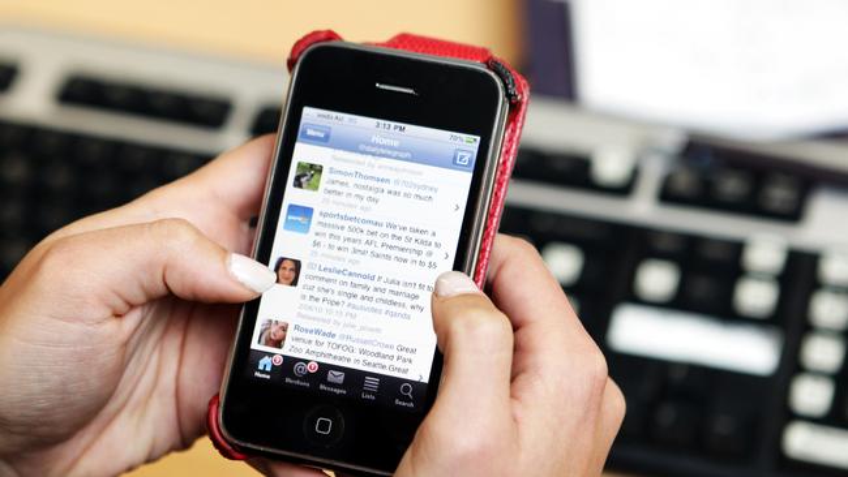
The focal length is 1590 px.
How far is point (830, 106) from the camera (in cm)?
54.9
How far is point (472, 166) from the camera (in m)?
0.42
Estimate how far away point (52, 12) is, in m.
0.57
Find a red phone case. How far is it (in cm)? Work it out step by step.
Location: (504, 163)
Opposite edges: (234, 456), (492, 57)
Apparent size = √((492 − 234)² + (456 − 57)²) = 475 px
Physical size ≈ 12.7 cm
Distance from the camera = focal length × physical size ÷ apparent size = 1590 × 12.7 ÷ 475 = 42.5 cm
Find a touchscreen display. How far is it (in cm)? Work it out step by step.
Location: (360, 256)
Opposite edges: (329, 394), (394, 123)
Apparent size = √((394 − 329)² + (394 − 123)²) = 279 px
Physical size ≈ 7.4 cm
Distance from the camera = focal length × physical size ÷ apparent size = 1590 × 7.4 ÷ 279 = 42.2 cm
